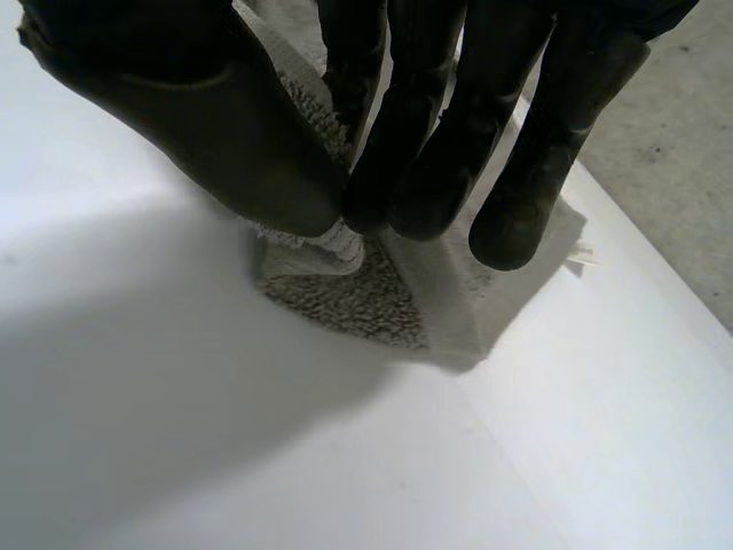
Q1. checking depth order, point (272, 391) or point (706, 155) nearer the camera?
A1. point (272, 391)

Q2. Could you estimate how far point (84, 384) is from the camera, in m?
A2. approximately 0.111m

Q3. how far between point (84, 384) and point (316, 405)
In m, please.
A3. approximately 0.064m

